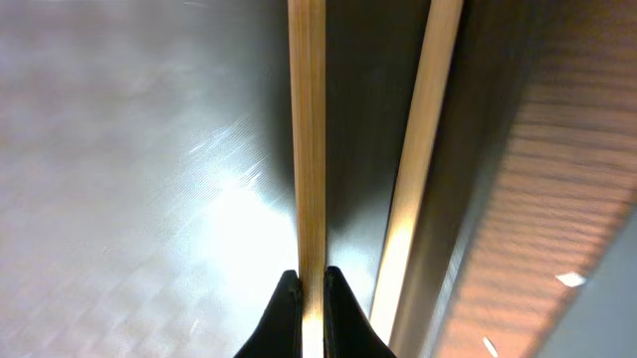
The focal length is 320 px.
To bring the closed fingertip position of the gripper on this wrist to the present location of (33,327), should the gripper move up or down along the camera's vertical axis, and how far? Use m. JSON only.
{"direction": "down", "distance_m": 0.030}

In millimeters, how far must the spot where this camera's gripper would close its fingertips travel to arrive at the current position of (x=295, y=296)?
16

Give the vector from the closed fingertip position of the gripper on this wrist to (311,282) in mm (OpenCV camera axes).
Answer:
(-1, -3, 4)

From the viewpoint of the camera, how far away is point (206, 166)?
3.87 inches

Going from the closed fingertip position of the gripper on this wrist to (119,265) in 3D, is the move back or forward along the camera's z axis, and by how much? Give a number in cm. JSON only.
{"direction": "forward", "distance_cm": 2.3}

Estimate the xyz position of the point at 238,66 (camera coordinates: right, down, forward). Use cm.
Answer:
(-2.0, -2.9, 8.5)

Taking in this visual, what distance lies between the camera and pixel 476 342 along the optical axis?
0.418ft

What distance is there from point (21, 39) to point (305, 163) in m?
0.08

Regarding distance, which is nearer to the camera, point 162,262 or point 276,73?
point 276,73

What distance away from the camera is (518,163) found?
0.09 metres

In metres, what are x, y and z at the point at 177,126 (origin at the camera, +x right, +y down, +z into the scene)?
(-0.040, -0.015, 0.094)

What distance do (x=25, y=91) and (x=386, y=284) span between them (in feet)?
0.42

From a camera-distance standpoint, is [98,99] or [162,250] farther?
[162,250]

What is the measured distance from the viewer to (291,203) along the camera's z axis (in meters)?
0.10

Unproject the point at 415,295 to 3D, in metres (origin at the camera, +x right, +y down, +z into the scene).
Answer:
(0.037, 0.044, 0.119)

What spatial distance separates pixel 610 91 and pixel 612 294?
68mm

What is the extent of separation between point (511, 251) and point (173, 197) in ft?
0.37

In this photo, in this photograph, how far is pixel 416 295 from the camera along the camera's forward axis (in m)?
0.12

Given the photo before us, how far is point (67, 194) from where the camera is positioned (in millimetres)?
106

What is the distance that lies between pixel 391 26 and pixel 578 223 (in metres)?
0.09

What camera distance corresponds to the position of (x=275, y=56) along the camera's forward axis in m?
0.08

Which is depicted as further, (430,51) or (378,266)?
(378,266)

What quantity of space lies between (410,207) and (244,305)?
7.3 cm

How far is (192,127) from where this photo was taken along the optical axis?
0.09m

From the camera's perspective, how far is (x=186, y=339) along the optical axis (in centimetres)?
13.3
